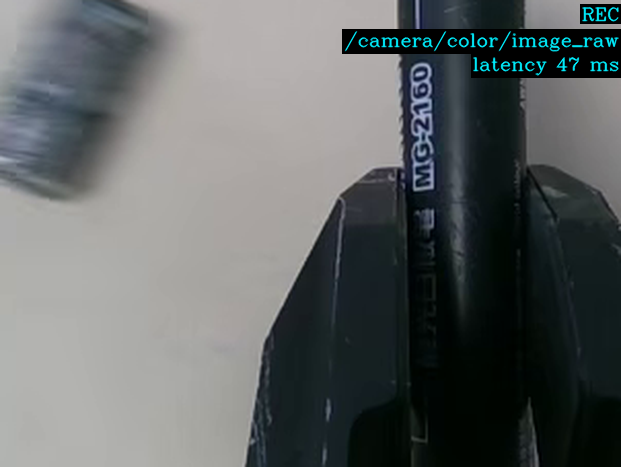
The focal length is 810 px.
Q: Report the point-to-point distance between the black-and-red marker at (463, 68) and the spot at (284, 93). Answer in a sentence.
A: The segment joining the black-and-red marker at (463, 68) and the spot at (284, 93) has a length of 8.6 cm.
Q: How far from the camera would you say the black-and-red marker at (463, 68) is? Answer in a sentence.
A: The picture puts the black-and-red marker at (463, 68) at a depth of 10.6 cm.
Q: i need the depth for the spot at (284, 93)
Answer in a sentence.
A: In camera coordinates, the spot at (284, 93) has a depth of 18.8 cm.
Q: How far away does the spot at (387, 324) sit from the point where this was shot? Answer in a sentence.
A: Along the camera's viewing axis, the spot at (387, 324) is 8.9 cm out.
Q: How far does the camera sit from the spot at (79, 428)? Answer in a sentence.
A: From the lens, the spot at (79, 428) is about 17.9 cm away.
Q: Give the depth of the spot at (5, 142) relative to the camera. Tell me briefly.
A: The depth of the spot at (5, 142) is 18.5 cm.
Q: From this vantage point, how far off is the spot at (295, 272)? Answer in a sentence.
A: The spot at (295, 272) has a depth from the camera of 18.3 cm.
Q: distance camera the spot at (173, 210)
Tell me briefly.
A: The scene depth at the spot at (173, 210) is 18.5 cm.
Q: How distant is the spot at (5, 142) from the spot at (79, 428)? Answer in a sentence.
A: The real-world distance between the spot at (79, 428) and the spot at (5, 142) is approximately 6.4 cm.
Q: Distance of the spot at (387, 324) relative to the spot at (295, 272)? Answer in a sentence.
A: The Euclidean distance from the spot at (295, 272) to the spot at (387, 324) measures 9.4 cm.
